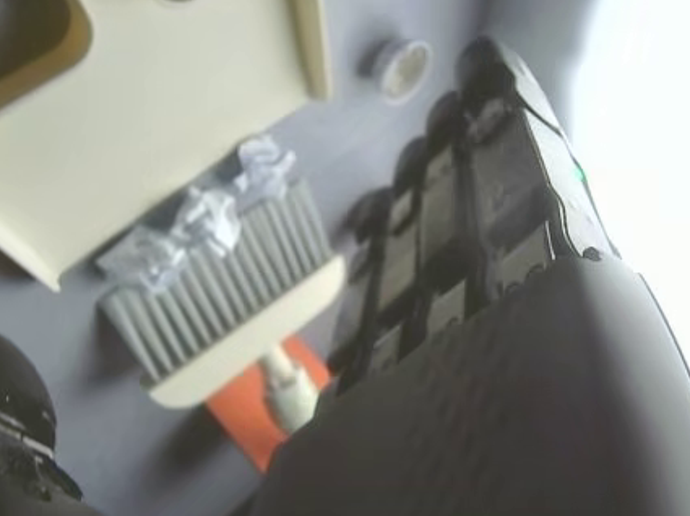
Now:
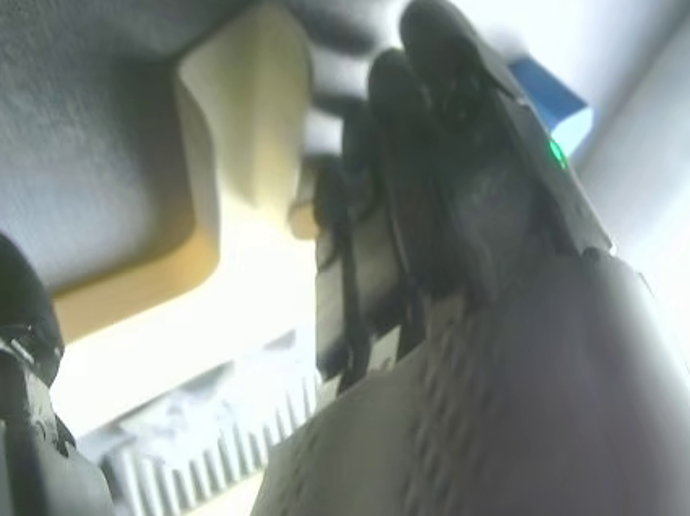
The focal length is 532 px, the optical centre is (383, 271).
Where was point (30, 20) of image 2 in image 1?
out of view
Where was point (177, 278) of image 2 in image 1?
[74, 57]
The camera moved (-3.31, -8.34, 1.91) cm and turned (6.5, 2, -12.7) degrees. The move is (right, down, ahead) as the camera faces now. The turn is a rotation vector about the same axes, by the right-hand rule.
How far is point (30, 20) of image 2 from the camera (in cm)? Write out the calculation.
Match in image 1: out of view, so can't triangulate
Estimated depth ≈ 10.9 cm
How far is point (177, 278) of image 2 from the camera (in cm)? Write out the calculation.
Match in image 1: (74, 57)
Lens distortion: small
Without the rotation = (74, 57) rotated by (-6.5, -2, 12.7) degrees = (111, 59)
Disparity in y = 59 − 278 = -219 px
Pixels from centre = 59 − 271 = -212 px
Depth = (focal length × move down − pixels from centre × move ahead) / disparity = (532 × (-8.34) − (-212) × 1.91) / (-219) = (-4436.88 − (-404.92)) / (-219) = -4031.96 / (-219) = 18.4 cm
